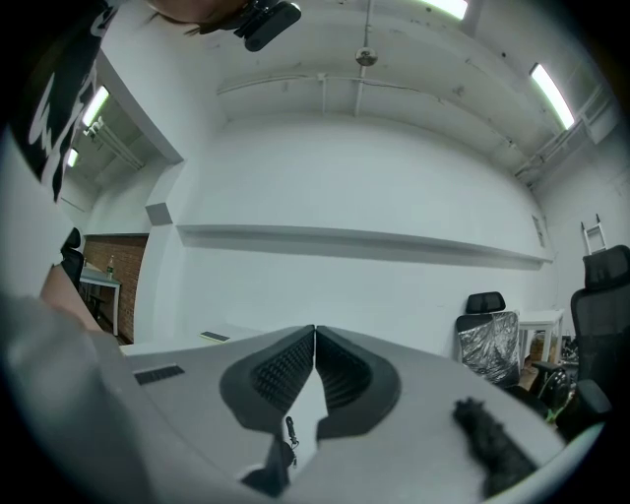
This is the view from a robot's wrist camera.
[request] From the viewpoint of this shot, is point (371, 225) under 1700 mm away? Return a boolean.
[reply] true
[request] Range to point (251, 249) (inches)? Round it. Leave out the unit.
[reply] 40
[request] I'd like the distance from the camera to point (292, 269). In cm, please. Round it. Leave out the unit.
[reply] 97
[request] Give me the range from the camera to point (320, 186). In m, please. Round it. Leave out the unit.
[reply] 1.01
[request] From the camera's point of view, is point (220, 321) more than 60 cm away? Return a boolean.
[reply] true
